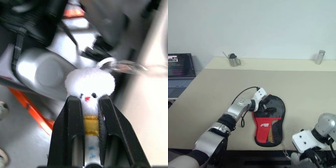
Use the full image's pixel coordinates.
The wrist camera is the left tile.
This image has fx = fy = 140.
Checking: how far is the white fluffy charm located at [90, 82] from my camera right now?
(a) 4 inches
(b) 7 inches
a
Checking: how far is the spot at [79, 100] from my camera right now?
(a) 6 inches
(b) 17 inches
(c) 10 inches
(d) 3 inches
d
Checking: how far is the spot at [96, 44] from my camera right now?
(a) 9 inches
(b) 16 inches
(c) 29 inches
c
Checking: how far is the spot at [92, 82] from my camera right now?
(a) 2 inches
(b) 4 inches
b
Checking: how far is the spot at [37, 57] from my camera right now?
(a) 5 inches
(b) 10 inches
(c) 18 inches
b
